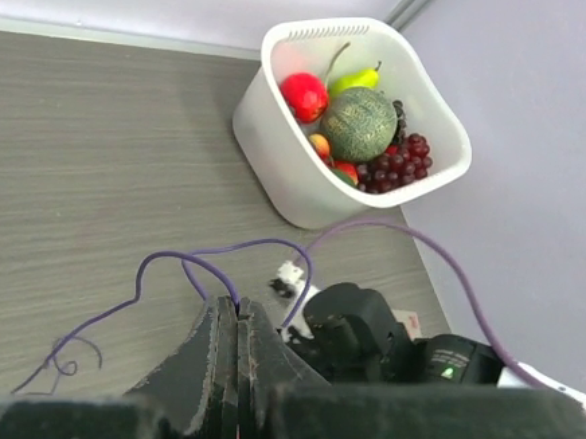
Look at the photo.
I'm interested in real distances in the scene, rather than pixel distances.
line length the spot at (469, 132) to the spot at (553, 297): 11.4 in.
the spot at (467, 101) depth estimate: 35.5 in.
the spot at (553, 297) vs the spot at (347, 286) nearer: The spot at (347, 286).
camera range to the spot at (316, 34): 31.1 in.
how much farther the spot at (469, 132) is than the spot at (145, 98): 6.3 in.
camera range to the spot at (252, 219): 29.4 in.
